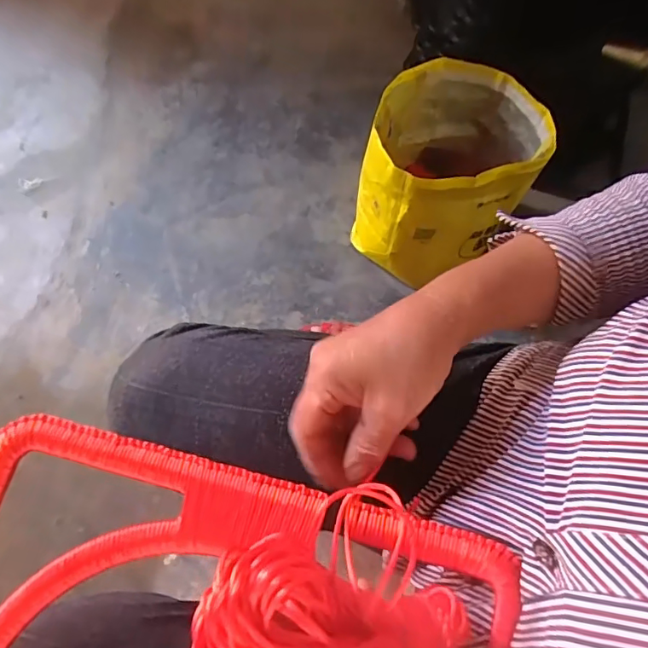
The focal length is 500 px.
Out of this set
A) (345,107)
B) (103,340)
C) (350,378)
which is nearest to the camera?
(350,378)

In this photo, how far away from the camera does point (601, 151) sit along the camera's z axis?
88.9 cm

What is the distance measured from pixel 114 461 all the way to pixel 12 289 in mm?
684

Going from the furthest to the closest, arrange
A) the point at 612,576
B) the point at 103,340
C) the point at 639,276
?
the point at 103,340 > the point at 639,276 > the point at 612,576

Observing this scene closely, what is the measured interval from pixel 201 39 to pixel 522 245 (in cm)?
99.5

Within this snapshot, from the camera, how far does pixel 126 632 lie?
315 mm

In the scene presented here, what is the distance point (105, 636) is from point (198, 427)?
0.14 meters

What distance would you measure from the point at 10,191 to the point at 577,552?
1.03 metres

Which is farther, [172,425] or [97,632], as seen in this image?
[172,425]

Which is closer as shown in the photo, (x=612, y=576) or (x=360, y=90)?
(x=612, y=576)

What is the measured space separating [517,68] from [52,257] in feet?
2.71

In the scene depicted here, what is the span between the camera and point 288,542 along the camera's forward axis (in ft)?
0.76

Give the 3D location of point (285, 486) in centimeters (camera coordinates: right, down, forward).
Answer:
(-2.3, 9.7, 29.8)

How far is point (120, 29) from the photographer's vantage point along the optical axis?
1.08 meters

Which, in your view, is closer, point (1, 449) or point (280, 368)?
point (1, 449)

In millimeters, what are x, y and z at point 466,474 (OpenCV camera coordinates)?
(97, 103, 340)

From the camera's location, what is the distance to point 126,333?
0.80 meters

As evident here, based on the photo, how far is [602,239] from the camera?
1.080 ft

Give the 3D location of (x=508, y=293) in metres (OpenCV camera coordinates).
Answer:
(0.122, -0.020, 0.329)

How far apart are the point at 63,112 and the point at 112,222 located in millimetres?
297

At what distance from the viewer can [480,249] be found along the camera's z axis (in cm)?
77.1

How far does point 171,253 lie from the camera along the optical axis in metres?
0.86

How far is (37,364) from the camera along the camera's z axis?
0.79 m
